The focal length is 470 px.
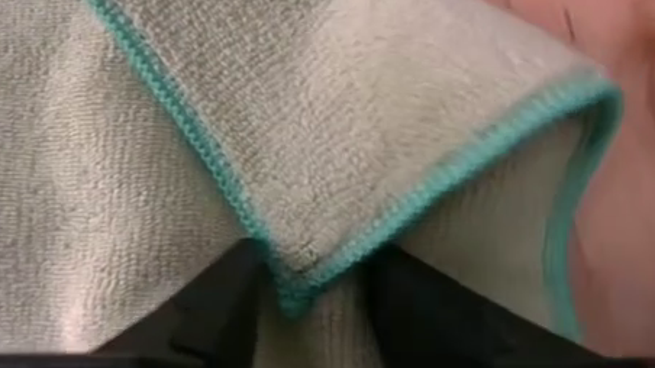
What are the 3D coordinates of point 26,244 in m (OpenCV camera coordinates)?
(-0.069, 0.014, 0.101)

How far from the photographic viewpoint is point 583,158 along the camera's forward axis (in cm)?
10.6

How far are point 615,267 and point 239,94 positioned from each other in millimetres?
94

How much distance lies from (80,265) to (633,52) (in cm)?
13.7

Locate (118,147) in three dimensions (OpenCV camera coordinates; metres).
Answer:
(-0.047, -0.008, 0.101)

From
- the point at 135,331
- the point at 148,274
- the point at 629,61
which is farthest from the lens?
the point at 629,61

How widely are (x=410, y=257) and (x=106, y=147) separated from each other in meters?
0.070

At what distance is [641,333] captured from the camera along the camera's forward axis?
0.112 metres

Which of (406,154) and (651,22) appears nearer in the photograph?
(406,154)

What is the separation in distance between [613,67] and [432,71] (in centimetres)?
4.9

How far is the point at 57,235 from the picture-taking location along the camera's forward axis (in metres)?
0.101

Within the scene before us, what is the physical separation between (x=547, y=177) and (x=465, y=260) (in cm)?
2.5

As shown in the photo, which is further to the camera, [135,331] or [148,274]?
[148,274]

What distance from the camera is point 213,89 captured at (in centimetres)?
10.4

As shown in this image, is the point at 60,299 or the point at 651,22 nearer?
the point at 60,299

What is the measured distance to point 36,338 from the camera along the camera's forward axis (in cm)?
9.8

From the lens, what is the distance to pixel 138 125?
4.03 inches

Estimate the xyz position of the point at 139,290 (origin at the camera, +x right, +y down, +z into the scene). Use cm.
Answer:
(-4.0, 2.3, 9.7)

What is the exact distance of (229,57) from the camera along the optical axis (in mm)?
106

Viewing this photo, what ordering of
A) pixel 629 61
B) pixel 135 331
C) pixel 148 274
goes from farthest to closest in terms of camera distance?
pixel 629 61 > pixel 148 274 > pixel 135 331

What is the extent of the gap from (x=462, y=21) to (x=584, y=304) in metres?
0.069

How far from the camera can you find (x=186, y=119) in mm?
102

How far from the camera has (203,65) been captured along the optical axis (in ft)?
0.344
